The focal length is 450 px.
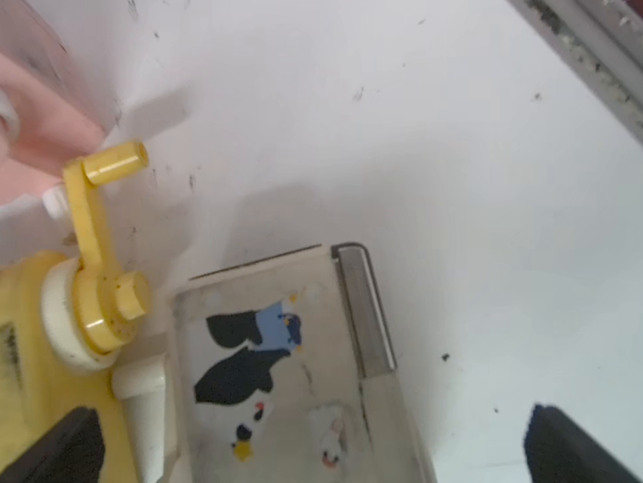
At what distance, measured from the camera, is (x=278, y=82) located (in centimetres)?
18.6

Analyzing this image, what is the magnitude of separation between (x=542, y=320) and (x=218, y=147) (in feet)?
0.455

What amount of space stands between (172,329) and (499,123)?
142mm

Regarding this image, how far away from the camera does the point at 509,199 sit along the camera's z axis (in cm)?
17.5

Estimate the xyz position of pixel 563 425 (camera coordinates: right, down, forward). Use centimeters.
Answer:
(4.6, 3.2, 9.1)

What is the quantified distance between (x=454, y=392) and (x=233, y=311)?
87 millimetres

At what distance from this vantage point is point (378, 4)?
0.190m

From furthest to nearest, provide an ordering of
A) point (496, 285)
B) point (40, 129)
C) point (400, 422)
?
point (496, 285)
point (40, 129)
point (400, 422)

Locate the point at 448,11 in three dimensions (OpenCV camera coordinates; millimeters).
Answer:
(56, -95, 188)

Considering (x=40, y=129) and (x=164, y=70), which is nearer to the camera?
(x=40, y=129)

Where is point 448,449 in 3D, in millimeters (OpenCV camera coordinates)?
(43, 65, 165)

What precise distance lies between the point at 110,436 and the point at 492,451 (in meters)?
0.128

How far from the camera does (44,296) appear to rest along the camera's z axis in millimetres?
137

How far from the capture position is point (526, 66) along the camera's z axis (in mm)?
183

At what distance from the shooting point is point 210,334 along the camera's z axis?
0.422ft

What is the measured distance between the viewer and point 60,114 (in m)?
0.151

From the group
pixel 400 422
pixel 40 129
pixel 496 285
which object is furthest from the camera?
pixel 496 285

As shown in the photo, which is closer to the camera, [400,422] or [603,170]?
[400,422]

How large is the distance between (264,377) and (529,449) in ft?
0.212

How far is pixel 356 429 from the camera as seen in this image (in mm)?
125

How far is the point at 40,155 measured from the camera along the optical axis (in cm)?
15.5

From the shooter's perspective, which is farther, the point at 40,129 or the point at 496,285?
the point at 496,285
